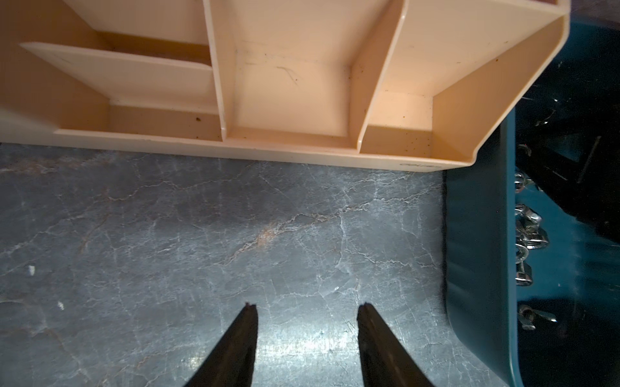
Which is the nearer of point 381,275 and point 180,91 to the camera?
point 180,91

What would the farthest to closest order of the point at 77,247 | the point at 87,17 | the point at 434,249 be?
the point at 434,249, the point at 77,247, the point at 87,17

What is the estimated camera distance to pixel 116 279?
0.507 ft

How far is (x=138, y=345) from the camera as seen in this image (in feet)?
0.509

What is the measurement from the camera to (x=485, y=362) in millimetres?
149

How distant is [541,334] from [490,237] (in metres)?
0.150

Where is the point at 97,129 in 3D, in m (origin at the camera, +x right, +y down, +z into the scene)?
(-0.130, -0.036, 0.134)

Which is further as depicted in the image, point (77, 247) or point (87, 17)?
point (77, 247)

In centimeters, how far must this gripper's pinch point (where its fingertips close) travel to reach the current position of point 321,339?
10.3

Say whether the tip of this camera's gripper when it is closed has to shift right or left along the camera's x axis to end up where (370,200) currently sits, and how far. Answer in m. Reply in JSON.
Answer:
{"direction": "right", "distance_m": 0.054}

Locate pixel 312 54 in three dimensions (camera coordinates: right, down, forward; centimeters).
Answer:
(0.3, -8.2, 13.9)

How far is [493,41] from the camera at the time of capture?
0.400ft

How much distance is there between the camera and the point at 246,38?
0.421 ft

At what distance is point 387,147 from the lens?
0.594ft

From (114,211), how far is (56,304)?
68 millimetres

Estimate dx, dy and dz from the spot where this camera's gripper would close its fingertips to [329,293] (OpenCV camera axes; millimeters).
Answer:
(18, 29, 84)

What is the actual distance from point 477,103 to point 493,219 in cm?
7.3

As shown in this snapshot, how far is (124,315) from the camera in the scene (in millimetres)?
154

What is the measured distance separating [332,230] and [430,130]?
0.380 ft

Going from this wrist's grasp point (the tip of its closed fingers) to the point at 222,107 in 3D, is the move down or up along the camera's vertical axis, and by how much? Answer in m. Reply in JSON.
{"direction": "up", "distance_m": 0.092}

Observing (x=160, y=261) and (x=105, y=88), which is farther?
(x=160, y=261)

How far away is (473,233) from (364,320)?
0.121 metres

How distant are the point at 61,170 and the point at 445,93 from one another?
289 mm

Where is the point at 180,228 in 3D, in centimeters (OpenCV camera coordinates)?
(-9.5, 2.6, 16.3)

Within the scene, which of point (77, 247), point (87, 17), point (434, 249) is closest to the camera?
point (87, 17)

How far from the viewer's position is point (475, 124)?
0.481 feet

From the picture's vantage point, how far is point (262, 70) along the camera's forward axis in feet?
0.468
